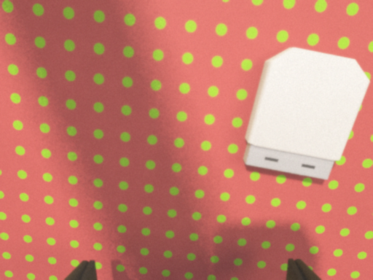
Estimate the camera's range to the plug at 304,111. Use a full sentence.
The distance between the lens and the plug at 304,111 is 9.5 cm.
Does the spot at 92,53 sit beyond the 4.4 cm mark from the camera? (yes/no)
Yes.
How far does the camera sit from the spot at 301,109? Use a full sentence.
Seen from the camera, the spot at 301,109 lies at a depth of 9.5 cm.
